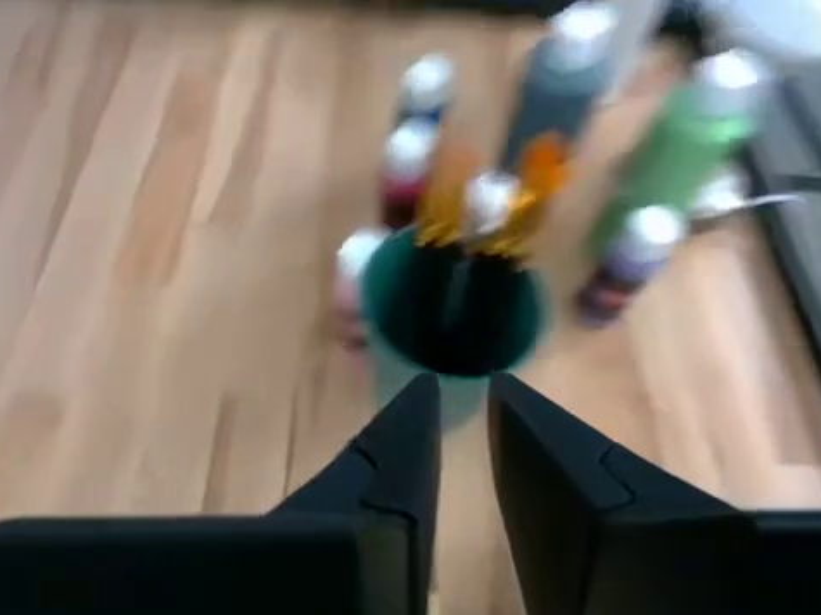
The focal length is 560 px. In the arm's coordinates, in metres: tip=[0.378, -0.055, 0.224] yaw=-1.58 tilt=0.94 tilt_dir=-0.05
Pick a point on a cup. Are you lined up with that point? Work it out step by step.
Cup: at (451, 311)
Going straight down, the gripper lands at: (415, 575)
Gap right in the picture ≈ 0.013 m
Gap up in the picture ≈ 0.112 m
Picture right, in the arm's axes = (cos(yaw), sin(yaw)) = (cos(-1.58), sin(-1.58)) = (-0.009, -1.000)
Picture up, in the arm's axes = (-sin(yaw), cos(yaw)) = (1.000, -0.009)
Move = gap right × picture right + gap up × picture up = 0.013 × (-0.009, -1.000) + 0.112 × (1.000, -0.009) = (0.112, -0.014) m
Target = tip + move = (0.378, -0.055) + (0.112, -0.014) = (0.490, -0.069) m
Distance to move = √(0.112² + (-0.014)²) = 0.113 m
Lined up (within 0.02 m)? 0.113 ≥ 0.02, so no
